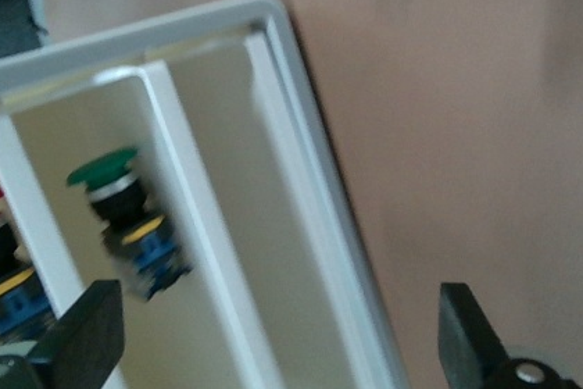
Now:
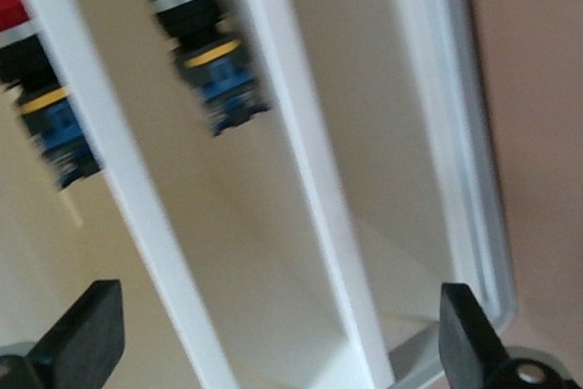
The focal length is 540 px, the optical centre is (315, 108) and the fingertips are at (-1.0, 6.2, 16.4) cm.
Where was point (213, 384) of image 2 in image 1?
out of view
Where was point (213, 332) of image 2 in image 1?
out of view
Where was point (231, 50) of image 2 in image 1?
[158, 225]
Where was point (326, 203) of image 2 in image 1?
[251, 341]
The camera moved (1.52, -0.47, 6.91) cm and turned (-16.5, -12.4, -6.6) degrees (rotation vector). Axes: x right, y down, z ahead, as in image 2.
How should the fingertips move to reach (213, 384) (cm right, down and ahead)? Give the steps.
Same point in image 1: out of view, so can't triangulate
Depth: about 20.9 cm
Right of the camera = (x - centre x) * depth / focal length = (213 - 315) * 20.9 / 540 = -3.9 cm
Down from the camera = (y - centre y) * depth / focal length = (384 - 108) * 20.9 / 540 = 10.7 cm
Offset = (right, down, depth) - fingertips = (-3.9, 10.7, 20.9) - (-1.0, 6.2, 16.4) = (-2.9, 4.5, 4.5) cm
If I closed now, would that point be between the fingertips? no
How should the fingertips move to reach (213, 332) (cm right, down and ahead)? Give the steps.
Same point in image 1: out of view, so can't triangulate
Depth: about 20.7 cm
Right of the camera = (x - centre x) * depth / focal length = (213 - 315) * 20.7 / 540 = -3.9 cm
Down from the camera = (y - centre y) * depth / focal length = (332 - 108) * 20.7 / 540 = 8.6 cm
Offset = (right, down, depth) - fingertips = (-3.9, 8.6, 20.7) - (-1.0, 6.2, 16.4) = (-2.9, 2.4, 4.3) cm
If I closed now, would that point be between the fingertips? no
